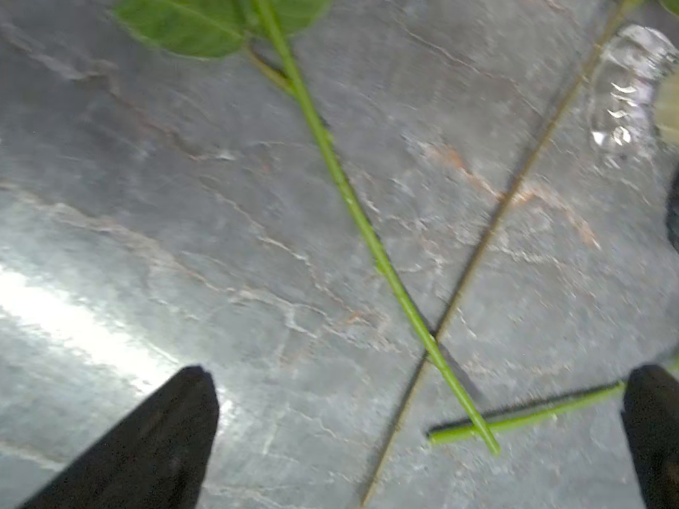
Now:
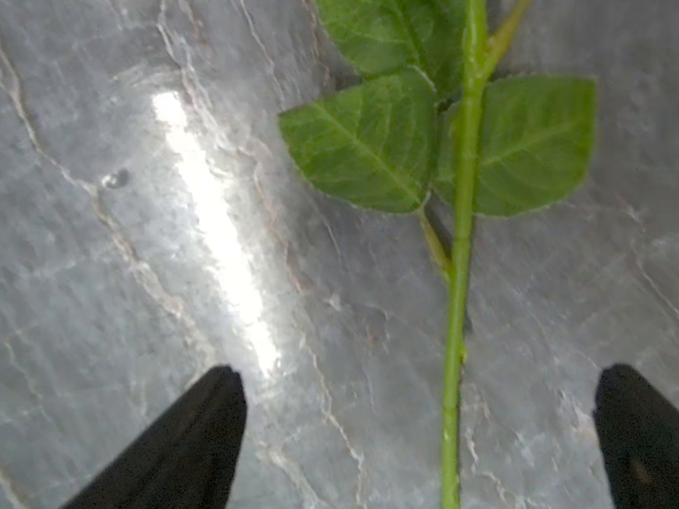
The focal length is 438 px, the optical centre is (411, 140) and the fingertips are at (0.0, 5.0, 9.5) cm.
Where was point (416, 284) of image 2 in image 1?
[275, 111]
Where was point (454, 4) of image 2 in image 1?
out of view
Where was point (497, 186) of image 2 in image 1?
[289, 10]
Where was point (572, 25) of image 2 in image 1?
out of view
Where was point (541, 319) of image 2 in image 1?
[367, 94]
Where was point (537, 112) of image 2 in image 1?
out of view
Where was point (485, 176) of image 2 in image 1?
[278, 7]
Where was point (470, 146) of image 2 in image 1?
out of view
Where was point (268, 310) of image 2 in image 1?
[181, 187]
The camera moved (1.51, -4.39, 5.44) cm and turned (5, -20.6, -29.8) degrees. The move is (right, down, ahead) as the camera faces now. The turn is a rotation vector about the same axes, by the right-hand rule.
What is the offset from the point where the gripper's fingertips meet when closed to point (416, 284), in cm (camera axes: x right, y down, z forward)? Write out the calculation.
Match in image 1: (275, 111)
Lens distortion: small
Corrected for the turn = (275, 111) rotated by (-5, 20.6, 29.8) degrees = (451, 127)
Parallax in y = 127 - 284 = -157 px
Pixels from centre = 127 - 140 = -13 px
Depth = (focal length · move down - pixels from centre · move ahead) / parallax = (438 · (-4.39) - (-13) · 5.44) / (-157) = (-1922.82 - (-70.72)) / (-157) = -1852.1 / (-157) = 11.8 cm
Right of the camera ≈ 0.1 cm
Down from the camera ≈ 3.6 cm
Offset = (right, down, depth) - fingertips = (0.1, 3.6, 11.8) - (0.0, 5.0, 9.5) = (0.1, -1.4, 2.3) cm
Would the fingertips close on that exact spot? no
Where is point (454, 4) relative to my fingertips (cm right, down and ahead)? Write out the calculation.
Match in image 1: out of view, so can't triangulate
Estimated depth ≈ 10.2 cm
Right of the camera ≈ 1.0 cm
Down from the camera ≈ -3.0 cm
Offset = (right, down, depth) - fingertips = (1.0, -3.0, 10.2) - (0.0, 5.0, 9.5) = (1.0, -8.0, 0.7) cm
Would the fingertips close on that exact spot? no
